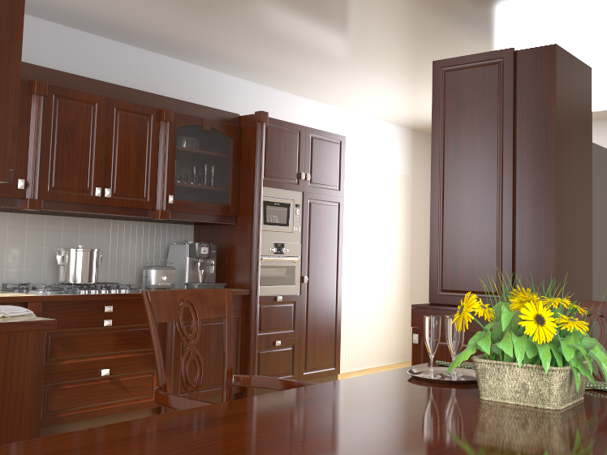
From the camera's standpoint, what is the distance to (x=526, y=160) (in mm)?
3738

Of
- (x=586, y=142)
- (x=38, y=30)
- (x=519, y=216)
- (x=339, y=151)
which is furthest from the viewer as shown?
(x=339, y=151)

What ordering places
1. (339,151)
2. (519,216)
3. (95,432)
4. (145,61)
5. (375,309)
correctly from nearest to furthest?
(95,432) < (519,216) < (145,61) < (339,151) < (375,309)

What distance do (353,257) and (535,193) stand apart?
322 centimetres

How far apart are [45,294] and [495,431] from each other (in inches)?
120

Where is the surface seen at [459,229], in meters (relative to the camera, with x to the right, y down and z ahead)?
(0.87, 0.01, 3.95)

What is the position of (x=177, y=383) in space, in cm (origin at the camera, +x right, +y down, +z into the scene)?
(-77, 95, 444)

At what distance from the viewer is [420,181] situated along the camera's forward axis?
7758 millimetres

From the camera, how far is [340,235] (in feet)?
18.7

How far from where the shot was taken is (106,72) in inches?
187

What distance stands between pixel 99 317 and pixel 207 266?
1027 millimetres

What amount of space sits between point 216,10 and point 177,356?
2078 mm

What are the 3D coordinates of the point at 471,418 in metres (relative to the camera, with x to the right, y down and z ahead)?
(0.30, 0.35, 1.30)

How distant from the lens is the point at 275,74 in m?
5.50

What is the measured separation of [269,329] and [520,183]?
214 cm

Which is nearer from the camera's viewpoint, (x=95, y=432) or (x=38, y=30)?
(x=95, y=432)

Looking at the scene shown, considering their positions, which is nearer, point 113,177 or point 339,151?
point 113,177

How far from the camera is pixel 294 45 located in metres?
4.72

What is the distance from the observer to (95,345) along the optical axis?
401 centimetres

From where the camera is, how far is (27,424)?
237 centimetres

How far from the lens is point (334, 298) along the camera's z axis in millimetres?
5635

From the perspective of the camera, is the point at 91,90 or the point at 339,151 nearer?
the point at 91,90

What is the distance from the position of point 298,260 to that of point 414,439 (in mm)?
4174
